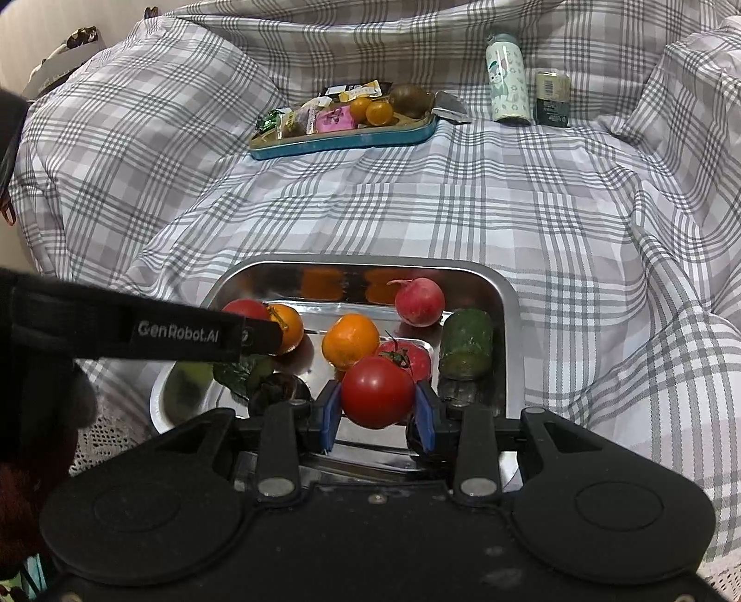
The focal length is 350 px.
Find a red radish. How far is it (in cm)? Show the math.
Pixel: (420, 299)
Endpoints: (395, 307), (442, 293)
Size in pixels = √((442 - 395)² + (307 - 293)²) = 49 px
Actual size ≈ 3.6 cm
Depth = focal length × actual size / size in pixels = 350 × 3.6 / 49 = 25.7 cm
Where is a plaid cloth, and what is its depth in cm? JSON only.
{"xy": [611, 220], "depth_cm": 28.3}
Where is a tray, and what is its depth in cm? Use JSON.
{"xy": [325, 287], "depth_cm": 29.0}
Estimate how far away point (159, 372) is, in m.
0.239
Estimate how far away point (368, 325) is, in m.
0.233
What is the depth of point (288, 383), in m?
0.220
